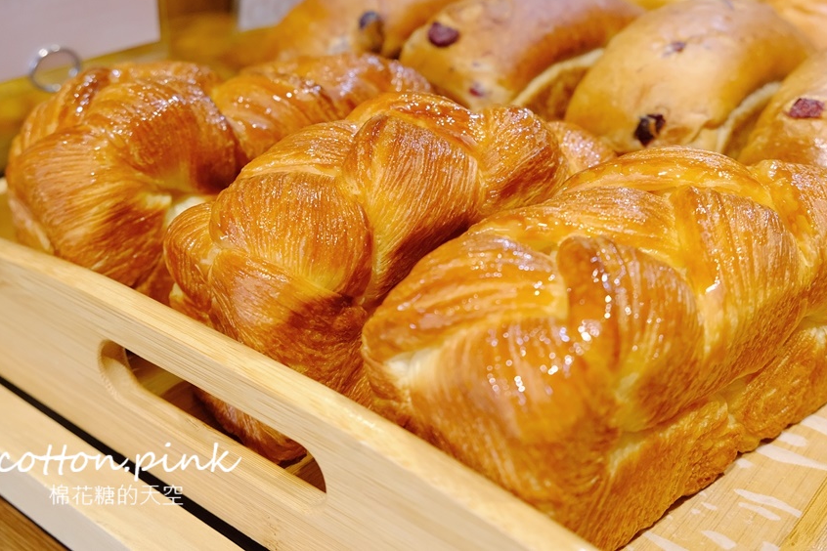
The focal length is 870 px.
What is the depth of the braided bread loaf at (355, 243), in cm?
33.9
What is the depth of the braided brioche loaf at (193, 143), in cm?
40.7
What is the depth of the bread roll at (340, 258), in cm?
33.9
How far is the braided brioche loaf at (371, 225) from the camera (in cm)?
33.9
